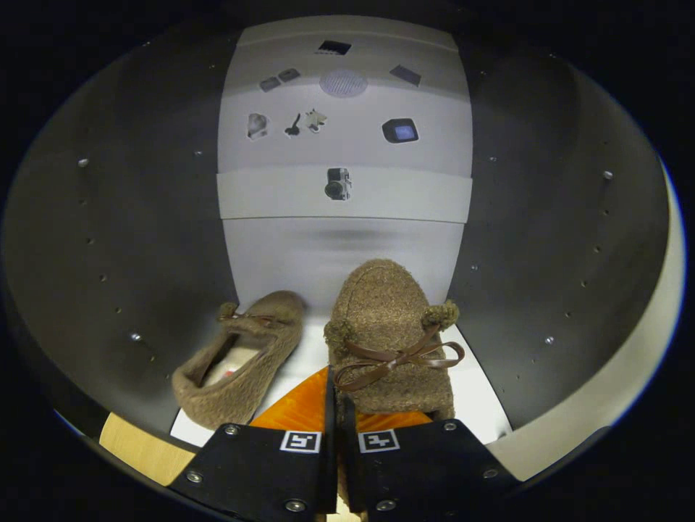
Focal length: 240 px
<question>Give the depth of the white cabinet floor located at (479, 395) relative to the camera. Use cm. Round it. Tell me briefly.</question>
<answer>Approximately 19 cm.</answer>
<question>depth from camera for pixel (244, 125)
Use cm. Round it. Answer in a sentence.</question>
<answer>That's 24 cm.</answer>
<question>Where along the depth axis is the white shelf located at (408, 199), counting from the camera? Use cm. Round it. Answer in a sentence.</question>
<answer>I'd say 29 cm.</answer>
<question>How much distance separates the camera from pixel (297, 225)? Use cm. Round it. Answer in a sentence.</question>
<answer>I'd estimate 30 cm.</answer>
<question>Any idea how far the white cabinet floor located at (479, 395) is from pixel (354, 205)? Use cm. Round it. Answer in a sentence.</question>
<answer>That's roughly 30 cm.</answer>
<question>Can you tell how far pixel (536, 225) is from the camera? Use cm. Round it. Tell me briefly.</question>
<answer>16 cm, roughly.</answer>
